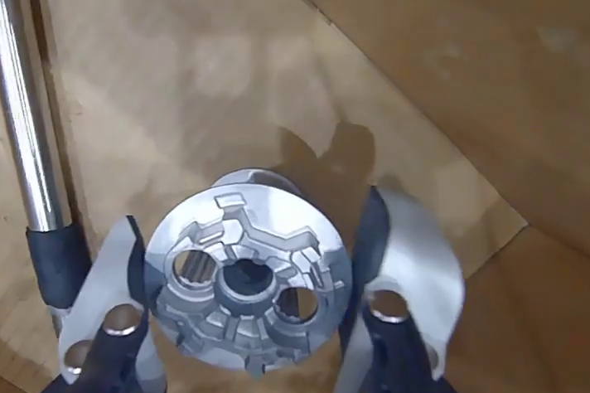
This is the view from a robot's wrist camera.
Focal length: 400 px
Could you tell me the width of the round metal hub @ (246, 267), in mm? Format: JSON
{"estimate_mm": 54}
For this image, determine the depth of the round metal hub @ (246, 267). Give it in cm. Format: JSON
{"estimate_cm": 11.4}
